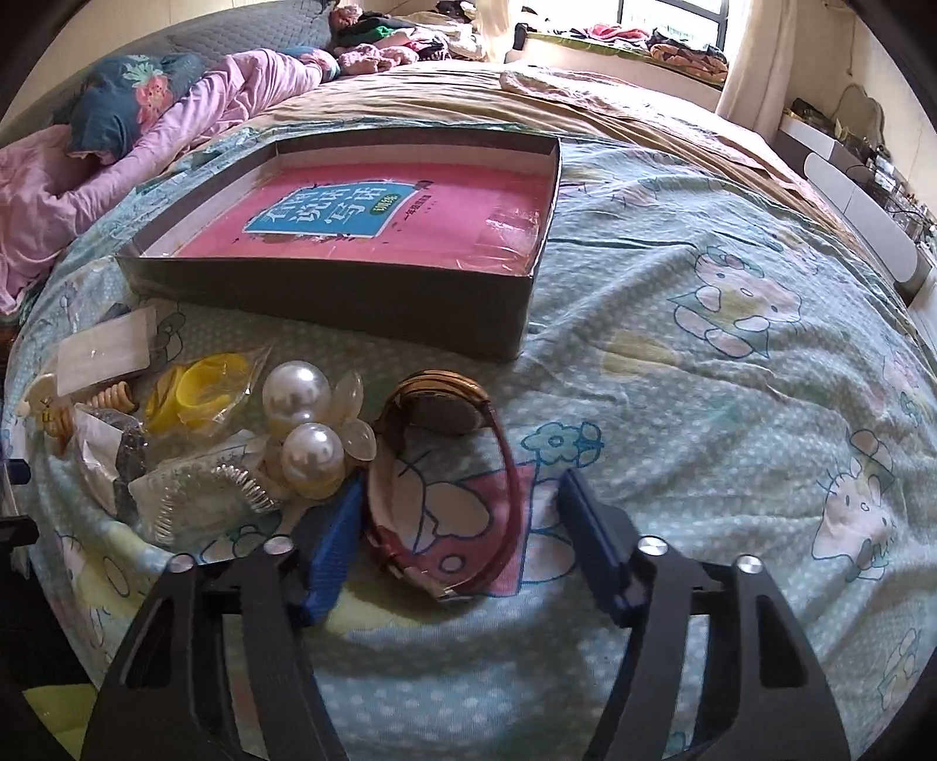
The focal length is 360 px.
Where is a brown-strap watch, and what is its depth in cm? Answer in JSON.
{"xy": [437, 400], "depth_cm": 12.1}
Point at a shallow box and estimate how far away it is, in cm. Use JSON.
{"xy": [411, 233], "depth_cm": 20.1}
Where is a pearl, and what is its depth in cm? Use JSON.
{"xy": [297, 394], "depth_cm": 10.5}
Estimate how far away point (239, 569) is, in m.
0.064
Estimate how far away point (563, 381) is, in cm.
14.2
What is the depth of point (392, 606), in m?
0.087
